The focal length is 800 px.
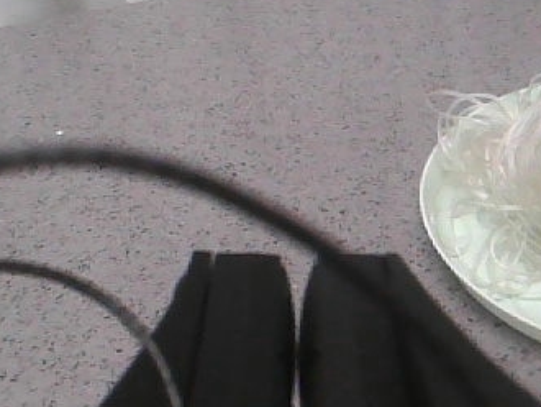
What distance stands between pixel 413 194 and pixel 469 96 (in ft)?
0.307

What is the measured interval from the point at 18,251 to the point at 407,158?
21.3 cm

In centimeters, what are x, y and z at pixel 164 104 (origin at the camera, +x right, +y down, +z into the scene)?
(-6.9, -6.5, 52.5)

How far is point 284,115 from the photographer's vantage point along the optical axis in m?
0.489

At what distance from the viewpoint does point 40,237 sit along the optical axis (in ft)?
1.447

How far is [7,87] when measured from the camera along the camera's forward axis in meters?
0.577

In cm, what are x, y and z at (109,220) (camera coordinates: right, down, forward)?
(-8.7, 0.9, 44.2)

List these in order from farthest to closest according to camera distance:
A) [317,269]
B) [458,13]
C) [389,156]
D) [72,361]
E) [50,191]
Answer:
[458,13] > [50,191] > [389,156] > [72,361] > [317,269]

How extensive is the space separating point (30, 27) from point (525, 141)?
1.490 feet

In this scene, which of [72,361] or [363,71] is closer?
[72,361]

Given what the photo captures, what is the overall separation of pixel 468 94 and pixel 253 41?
0.556 feet

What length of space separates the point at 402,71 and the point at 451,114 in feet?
0.192

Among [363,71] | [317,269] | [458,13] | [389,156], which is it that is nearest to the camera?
[317,269]

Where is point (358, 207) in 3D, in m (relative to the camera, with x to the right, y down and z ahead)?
(0.045, 0.002, 0.413)

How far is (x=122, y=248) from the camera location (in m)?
0.423

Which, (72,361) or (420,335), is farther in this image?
(72,361)

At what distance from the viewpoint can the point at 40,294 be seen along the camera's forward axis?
40.8 centimetres

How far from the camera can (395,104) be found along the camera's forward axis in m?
0.479

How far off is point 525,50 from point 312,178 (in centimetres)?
17.2

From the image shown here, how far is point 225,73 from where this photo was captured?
540 millimetres

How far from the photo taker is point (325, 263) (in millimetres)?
115

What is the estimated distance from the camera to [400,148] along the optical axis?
44.5cm
